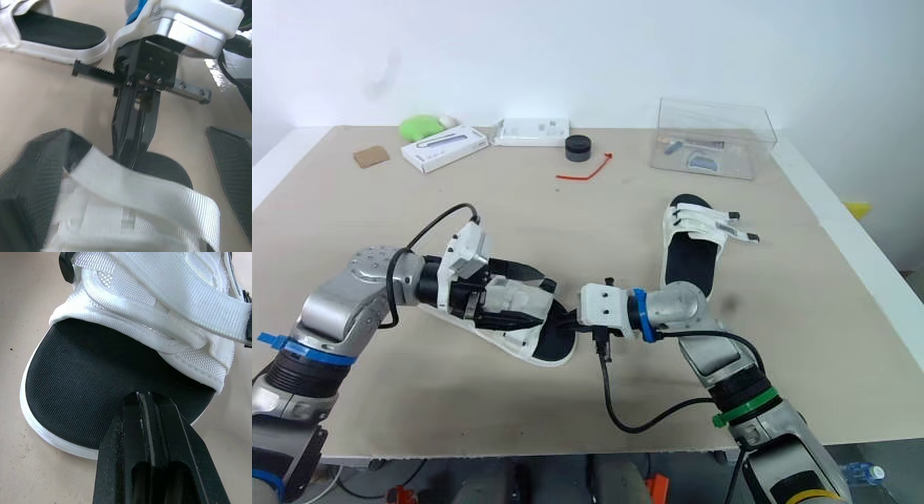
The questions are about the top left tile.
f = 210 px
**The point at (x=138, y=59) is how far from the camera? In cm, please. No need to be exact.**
15cm

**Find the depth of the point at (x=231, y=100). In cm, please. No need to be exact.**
29cm

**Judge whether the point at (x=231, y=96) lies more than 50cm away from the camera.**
nope

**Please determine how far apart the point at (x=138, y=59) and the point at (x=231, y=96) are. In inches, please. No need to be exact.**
8in

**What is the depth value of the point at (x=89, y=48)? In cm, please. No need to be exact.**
28cm

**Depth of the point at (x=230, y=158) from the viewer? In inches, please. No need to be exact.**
3in

